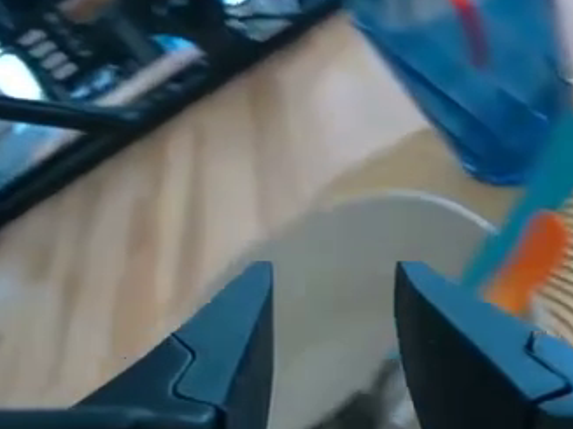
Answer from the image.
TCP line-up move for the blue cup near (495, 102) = 81 millimetres right / 5 millimetres up.
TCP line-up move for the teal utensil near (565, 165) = 75 millimetres right / 2 millimetres up.
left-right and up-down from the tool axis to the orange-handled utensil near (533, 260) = 66 millimetres right / 26 millimetres down.
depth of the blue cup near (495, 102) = 256 millimetres.
